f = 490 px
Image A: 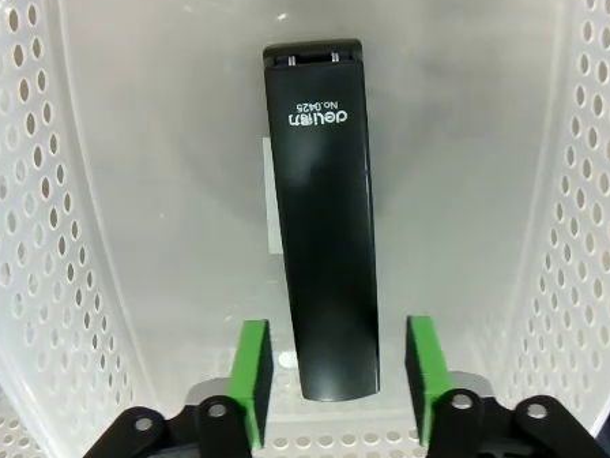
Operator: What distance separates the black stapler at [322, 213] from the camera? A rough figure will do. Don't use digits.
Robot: one hundred forty-one millimetres
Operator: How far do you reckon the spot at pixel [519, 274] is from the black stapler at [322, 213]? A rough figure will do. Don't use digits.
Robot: one hundred sixteen millimetres
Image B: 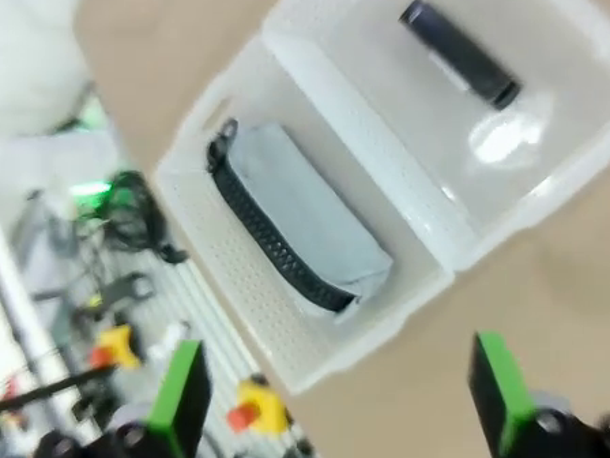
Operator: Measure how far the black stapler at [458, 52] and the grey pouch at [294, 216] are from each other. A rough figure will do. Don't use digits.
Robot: two hundred twenty-five millimetres
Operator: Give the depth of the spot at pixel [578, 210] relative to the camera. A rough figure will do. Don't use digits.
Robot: three hundred seventy-five millimetres
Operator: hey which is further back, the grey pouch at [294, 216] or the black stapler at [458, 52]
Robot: the grey pouch
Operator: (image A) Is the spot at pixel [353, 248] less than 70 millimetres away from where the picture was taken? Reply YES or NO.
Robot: NO
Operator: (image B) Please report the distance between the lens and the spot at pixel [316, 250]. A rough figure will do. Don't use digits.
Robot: four hundred eighty-two millimetres
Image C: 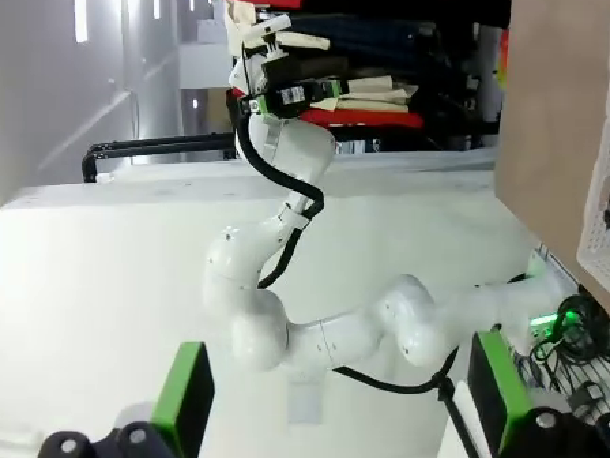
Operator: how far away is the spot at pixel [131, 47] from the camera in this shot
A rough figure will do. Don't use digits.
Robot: three thousand eight hundred twenty-eight millimetres
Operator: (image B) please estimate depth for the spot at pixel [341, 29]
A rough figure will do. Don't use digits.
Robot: four hundred seventy-two millimetres
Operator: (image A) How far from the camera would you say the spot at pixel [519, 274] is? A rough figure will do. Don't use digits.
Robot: two hundred seven millimetres
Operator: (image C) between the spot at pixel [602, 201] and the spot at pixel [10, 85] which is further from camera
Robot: the spot at pixel [10, 85]
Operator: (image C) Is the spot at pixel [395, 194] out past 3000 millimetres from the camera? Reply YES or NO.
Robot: NO
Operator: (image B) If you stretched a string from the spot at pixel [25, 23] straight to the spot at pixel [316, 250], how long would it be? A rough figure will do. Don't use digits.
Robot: one thousand seven hundred nineteen millimetres
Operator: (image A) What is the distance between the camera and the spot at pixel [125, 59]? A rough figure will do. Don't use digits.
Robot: one hundred sixty millimetres
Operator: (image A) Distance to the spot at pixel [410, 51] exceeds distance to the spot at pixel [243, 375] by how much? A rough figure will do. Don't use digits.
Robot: forty millimetres
